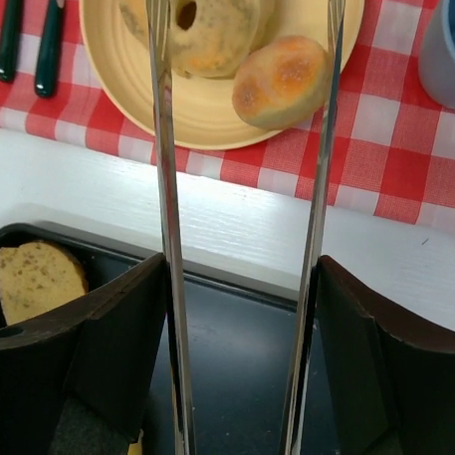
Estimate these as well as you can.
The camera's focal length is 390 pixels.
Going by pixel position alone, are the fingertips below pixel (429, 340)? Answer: No.
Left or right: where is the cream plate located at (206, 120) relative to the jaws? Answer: Left.
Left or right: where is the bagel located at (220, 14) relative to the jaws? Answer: Left.
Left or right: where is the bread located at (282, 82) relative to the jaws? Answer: Right.
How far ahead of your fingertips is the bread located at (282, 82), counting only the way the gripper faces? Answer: Approx. 12.3 centimetres.
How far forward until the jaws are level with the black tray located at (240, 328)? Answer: Approx. 5.1 centimetres.
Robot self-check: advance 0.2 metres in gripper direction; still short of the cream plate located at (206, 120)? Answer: No.
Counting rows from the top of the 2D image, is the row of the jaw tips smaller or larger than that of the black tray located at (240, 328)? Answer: Smaller.
